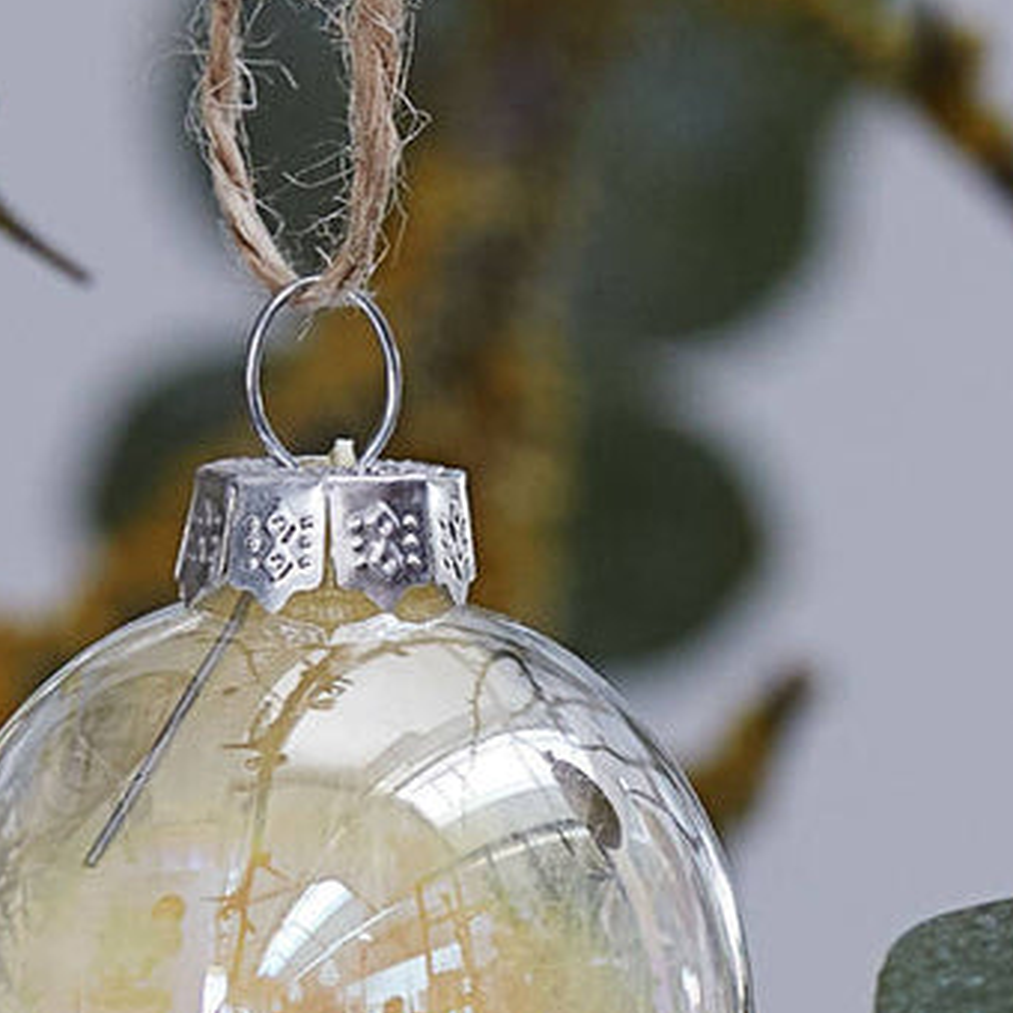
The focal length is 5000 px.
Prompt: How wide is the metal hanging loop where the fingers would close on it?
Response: 0.9 cm.

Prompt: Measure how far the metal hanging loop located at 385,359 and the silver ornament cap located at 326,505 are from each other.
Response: 2.9 cm.

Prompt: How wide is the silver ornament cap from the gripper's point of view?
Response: 1.7 cm.

